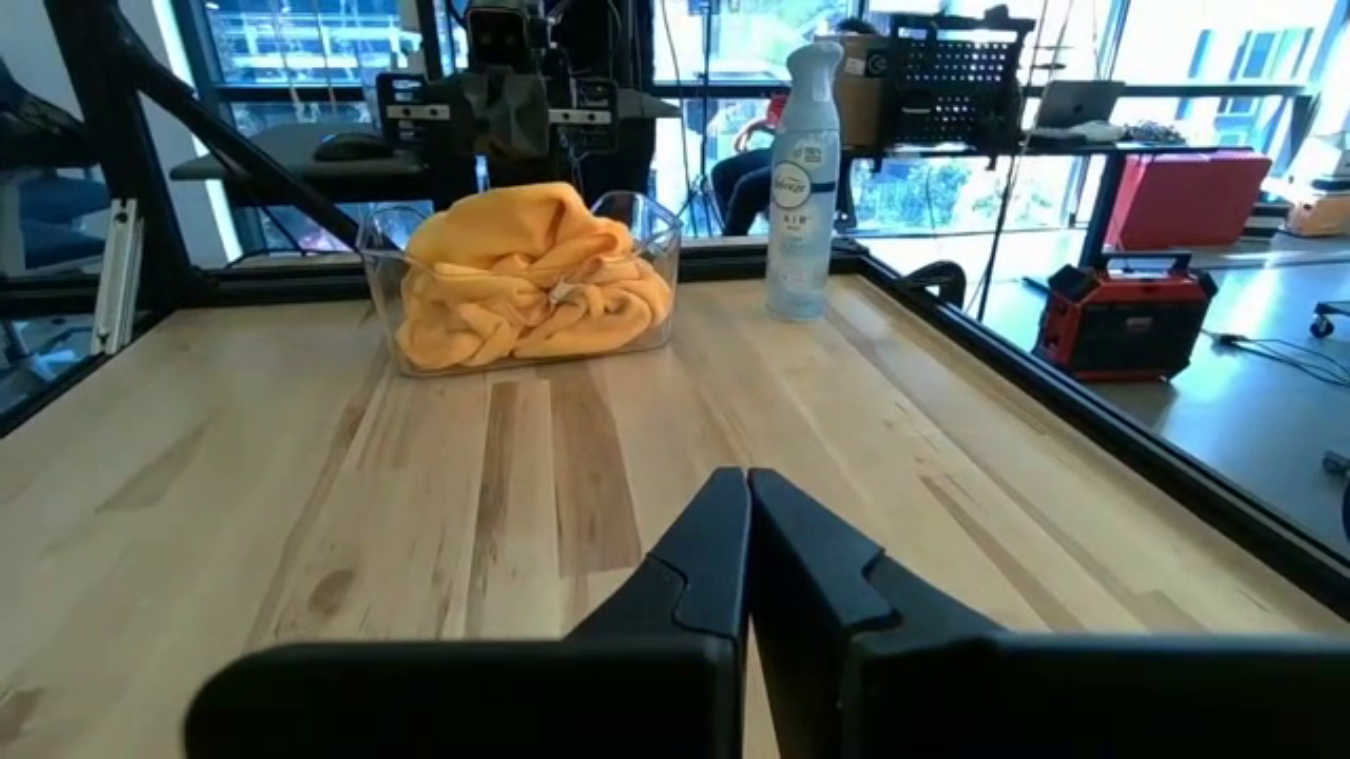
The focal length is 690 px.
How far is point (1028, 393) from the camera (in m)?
0.53
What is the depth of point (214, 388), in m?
0.52
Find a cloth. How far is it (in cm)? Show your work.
Location: (532, 285)
Opposite edges: (404, 286), (645, 260)
Apparent size = sqrt((645 - 404)**2 + (286 - 260)**2) = 242 px
Actual size ~ 18.1 cm
Distance = focal length * actual size / apparent size = 690 * 18.1 / 242 = 51.6 cm
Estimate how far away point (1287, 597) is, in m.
0.34
